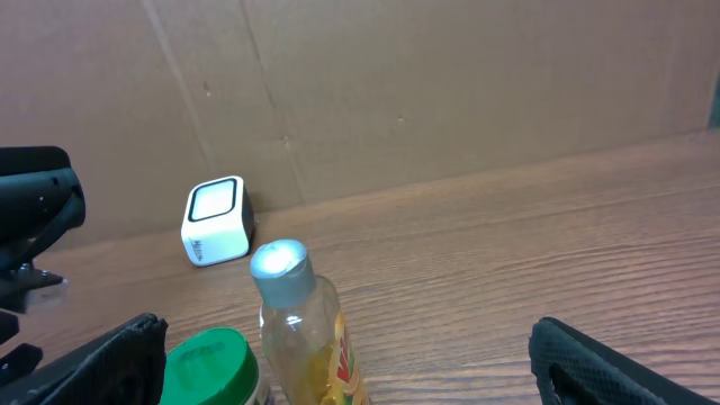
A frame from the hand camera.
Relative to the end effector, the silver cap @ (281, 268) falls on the left.
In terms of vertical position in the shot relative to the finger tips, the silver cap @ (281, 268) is further up.
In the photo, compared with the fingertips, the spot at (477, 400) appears lower.
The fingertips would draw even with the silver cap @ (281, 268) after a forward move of 0.08 meters.
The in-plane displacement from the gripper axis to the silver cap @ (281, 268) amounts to 0.04 meters to the left and 0.04 meters down.
